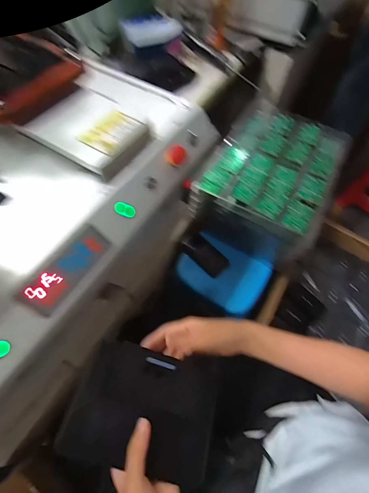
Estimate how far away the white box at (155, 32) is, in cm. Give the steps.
Endpoints: (123, 36), (181, 25)
True size ~ 17.3 cm
Size in pixels = sqrt((181 - 123)**2 + (36 - 25)**2) = 59 px
Focal length ~ 240 px
Distance = focal length * true size / size in pixels = 240 * 17.3 / 59 = 70.4 cm
